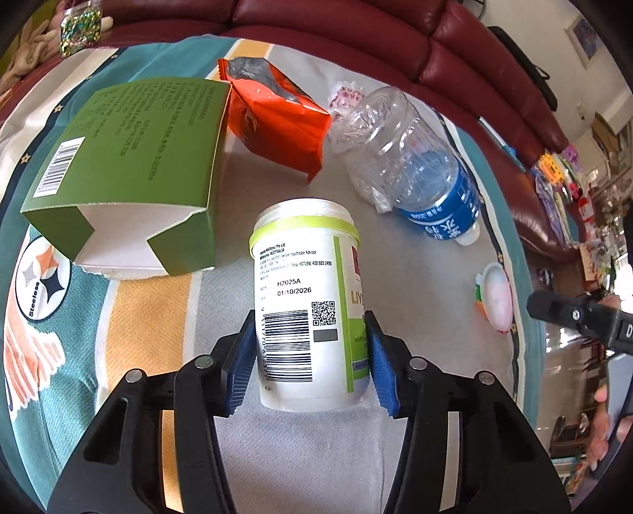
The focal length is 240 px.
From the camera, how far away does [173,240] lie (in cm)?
8.5

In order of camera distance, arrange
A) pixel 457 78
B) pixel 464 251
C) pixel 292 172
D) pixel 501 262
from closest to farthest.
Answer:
pixel 292 172 → pixel 464 251 → pixel 501 262 → pixel 457 78

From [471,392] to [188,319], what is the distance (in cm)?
13.1

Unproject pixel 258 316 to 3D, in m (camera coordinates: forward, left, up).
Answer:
(0.097, 0.021, -0.024)

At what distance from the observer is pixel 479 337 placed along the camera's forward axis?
0.586 ft

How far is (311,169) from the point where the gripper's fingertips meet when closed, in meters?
0.09

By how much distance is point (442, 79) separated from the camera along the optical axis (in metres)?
0.66

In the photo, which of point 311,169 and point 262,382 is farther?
point 311,169

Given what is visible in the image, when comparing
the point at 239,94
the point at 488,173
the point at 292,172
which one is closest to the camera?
the point at 239,94

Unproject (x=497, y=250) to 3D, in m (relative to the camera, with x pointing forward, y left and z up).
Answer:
(0.243, -0.240, 0.009)

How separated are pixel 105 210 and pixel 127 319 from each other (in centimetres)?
6.5

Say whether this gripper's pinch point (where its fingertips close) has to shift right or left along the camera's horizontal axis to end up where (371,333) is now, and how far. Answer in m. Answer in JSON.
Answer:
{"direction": "right", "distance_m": 0.027}

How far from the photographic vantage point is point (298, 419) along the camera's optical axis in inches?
4.39

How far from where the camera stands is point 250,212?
5.92 inches

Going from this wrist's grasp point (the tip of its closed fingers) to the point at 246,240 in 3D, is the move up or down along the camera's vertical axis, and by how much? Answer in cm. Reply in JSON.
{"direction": "up", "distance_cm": 4.5}

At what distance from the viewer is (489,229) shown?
25.3 cm

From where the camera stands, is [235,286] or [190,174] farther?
[235,286]

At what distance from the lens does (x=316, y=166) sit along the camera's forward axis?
0.14 meters

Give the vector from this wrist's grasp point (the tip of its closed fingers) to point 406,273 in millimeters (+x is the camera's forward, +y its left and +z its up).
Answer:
(44, -74, 22)

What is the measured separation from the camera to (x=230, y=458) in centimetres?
9.0

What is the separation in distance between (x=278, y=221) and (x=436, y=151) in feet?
0.37

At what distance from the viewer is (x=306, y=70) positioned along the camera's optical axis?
260 millimetres

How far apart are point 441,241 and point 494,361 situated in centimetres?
13.9

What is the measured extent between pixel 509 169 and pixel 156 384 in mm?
1057

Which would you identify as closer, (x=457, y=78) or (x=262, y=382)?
(x=262, y=382)

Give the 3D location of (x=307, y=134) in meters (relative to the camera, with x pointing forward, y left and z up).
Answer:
(0.113, 0.001, 0.062)

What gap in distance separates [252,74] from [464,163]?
13.25 inches
